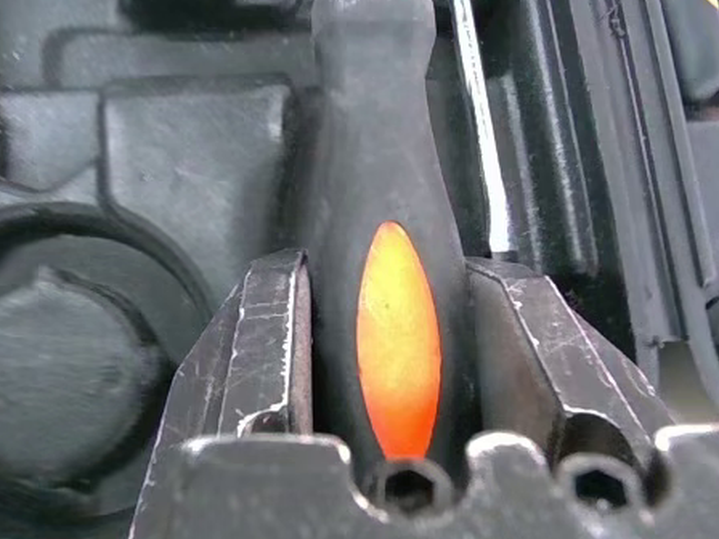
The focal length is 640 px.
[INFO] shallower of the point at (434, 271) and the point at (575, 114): The point at (434, 271).
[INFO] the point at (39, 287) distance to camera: 10.3cm.
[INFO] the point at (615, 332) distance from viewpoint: 11.9cm.
